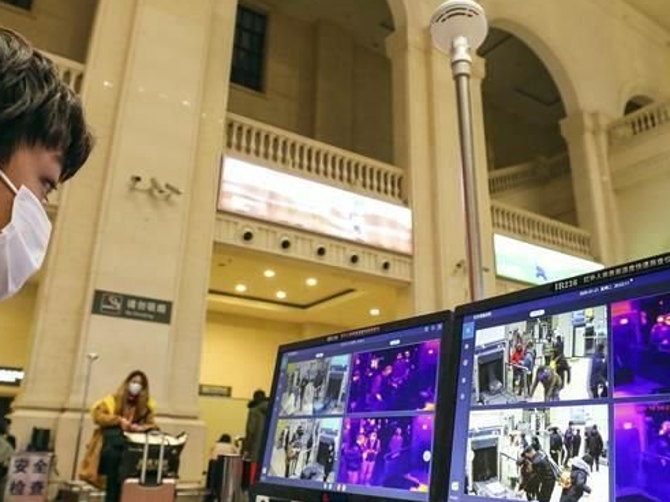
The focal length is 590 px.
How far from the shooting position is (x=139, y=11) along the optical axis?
709 cm

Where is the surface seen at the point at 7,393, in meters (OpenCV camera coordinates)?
(-6.06, 2.63, 10.94)

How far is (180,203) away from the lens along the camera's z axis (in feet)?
22.3

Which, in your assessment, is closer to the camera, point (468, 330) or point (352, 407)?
point (468, 330)

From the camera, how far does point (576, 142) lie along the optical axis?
11692mm

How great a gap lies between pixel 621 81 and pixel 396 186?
6.83 meters

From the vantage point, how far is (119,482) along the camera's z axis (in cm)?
448

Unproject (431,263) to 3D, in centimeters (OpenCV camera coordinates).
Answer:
(148, 19, 898)

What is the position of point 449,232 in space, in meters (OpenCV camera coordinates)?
(1.77, -0.30, 9.10)

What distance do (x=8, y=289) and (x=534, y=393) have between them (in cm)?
101

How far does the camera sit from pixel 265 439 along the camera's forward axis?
6.23 ft

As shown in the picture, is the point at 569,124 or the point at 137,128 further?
the point at 569,124

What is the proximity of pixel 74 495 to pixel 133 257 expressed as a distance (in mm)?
2413

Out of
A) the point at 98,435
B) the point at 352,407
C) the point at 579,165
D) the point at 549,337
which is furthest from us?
the point at 579,165

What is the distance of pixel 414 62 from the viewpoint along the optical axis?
9.76 m

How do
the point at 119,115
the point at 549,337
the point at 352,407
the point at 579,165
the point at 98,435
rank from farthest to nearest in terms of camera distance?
the point at 579,165
the point at 119,115
the point at 98,435
the point at 352,407
the point at 549,337

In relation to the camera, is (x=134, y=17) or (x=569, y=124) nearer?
(x=134, y=17)

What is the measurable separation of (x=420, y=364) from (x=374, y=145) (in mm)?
11746

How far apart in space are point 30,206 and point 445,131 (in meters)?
8.96

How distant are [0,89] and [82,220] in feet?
19.1

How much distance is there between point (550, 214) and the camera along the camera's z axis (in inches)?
519

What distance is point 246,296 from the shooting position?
1145cm

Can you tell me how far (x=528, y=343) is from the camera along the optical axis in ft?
3.86
